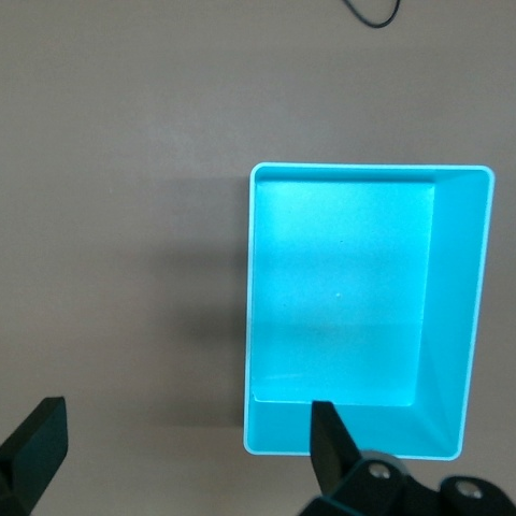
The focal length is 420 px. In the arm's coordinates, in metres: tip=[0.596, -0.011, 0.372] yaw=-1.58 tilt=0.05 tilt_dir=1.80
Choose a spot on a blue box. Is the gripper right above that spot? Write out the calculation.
Blue box: pixel (366, 253)
Where the gripper would land: (222, 269)
Offset right in the image: about 0.180 m
Offset up in the image: about 0.021 m
Image right, in the arm's axes = (cos(yaw), sin(yaw)) = (cos(-1.58), sin(-1.58)) = (-0.009, -1.000)
Image up, in the arm's axes = (-sin(yaw), cos(yaw)) = (1.000, -0.009)
Move = offset right * image right + offset up * image up = 0.180 * (-0.009, -1.000) + 0.021 * (1.000, -0.009) = (0.019, -0.180) m
Goal = tip + move = (0.596, -0.011) + (0.019, -0.180) = (0.615, -0.191) m
Distance to move = sqrt(0.019^2 + (-0.180)^2) = 0.181 m
Lined up (within 0.02 m)? 0.181 >= 0.02, so no
